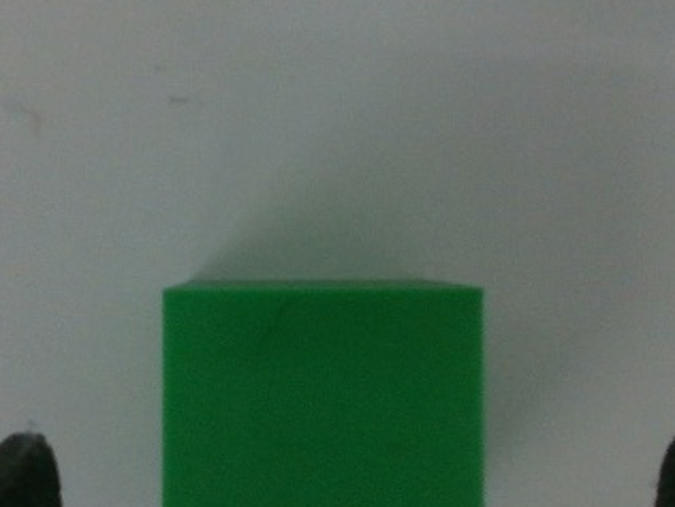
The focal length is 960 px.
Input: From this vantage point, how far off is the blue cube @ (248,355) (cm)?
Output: The camera can't see the blue cube from here.
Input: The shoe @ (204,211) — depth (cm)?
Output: There isn't a shoe in this view.
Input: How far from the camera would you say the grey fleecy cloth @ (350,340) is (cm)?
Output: This photo doesn't show any grey fleecy cloth.
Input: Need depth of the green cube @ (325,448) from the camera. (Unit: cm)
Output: Around 14 cm.
